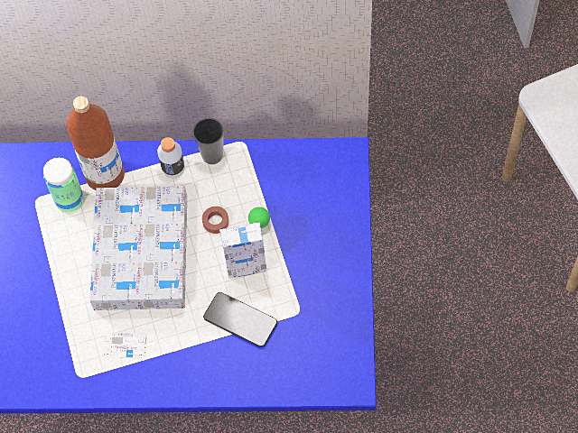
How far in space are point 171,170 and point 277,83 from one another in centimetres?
45.6

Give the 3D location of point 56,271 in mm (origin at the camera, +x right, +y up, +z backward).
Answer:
(-500, -119, -2884)

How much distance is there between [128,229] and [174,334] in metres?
0.247

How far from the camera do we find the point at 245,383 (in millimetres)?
2760

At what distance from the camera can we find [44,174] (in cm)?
282.8

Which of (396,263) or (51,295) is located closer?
(51,295)

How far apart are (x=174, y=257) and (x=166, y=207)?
0.392ft

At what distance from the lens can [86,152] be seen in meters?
2.802

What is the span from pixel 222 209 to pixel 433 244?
1.051 metres

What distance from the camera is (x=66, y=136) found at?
11.490 ft

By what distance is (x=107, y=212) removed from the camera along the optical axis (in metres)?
2.883

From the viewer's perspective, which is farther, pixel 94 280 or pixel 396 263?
pixel 396 263

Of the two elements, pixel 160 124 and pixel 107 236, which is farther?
pixel 160 124

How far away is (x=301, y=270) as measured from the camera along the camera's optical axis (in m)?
2.868

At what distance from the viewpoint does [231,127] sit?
11.345 ft

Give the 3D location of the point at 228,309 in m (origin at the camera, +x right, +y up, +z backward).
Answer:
(-0.126, -0.197, -2.823)

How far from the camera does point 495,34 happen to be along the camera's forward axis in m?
4.105
